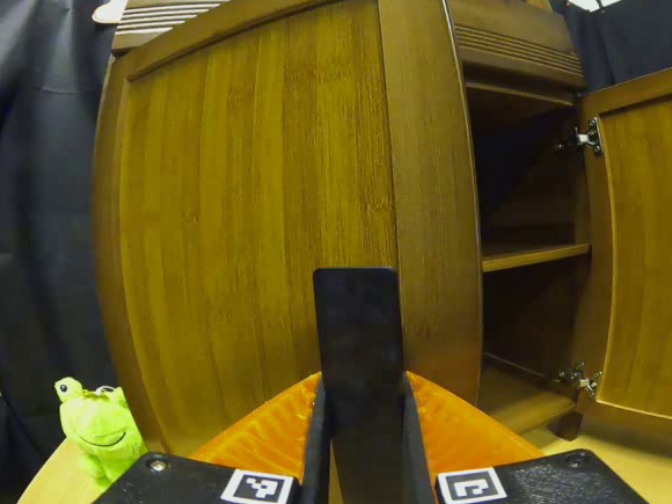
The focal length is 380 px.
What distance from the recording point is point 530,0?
39.1cm

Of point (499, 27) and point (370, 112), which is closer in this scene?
point (370, 112)

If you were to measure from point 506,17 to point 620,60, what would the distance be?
0.95 metres

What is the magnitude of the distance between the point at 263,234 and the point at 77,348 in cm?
72.4

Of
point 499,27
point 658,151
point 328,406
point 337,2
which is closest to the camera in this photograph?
point 328,406

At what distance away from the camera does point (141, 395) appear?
0.795 feet

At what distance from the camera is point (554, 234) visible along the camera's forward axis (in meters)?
0.48

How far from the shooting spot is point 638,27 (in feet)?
2.26

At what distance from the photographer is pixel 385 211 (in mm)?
147

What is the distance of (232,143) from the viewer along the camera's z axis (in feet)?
0.58

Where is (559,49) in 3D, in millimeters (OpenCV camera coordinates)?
(291, -293, 349)

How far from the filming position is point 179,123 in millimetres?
191

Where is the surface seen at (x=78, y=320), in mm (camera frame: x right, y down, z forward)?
(-525, 176, 614)

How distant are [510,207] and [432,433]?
56.9cm

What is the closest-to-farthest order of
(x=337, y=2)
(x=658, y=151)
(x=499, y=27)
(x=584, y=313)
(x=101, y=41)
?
(x=337, y=2)
(x=658, y=151)
(x=499, y=27)
(x=584, y=313)
(x=101, y=41)

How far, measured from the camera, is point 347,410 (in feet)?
0.39

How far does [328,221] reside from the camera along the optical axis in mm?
158

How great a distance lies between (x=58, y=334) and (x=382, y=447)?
0.78m

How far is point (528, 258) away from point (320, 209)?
324 millimetres

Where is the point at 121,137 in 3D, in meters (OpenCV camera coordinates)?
(-0.152, -0.085, 0.216)

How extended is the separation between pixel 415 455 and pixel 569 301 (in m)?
0.50

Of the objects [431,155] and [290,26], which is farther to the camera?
[290,26]

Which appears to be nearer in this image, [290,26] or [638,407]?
[290,26]
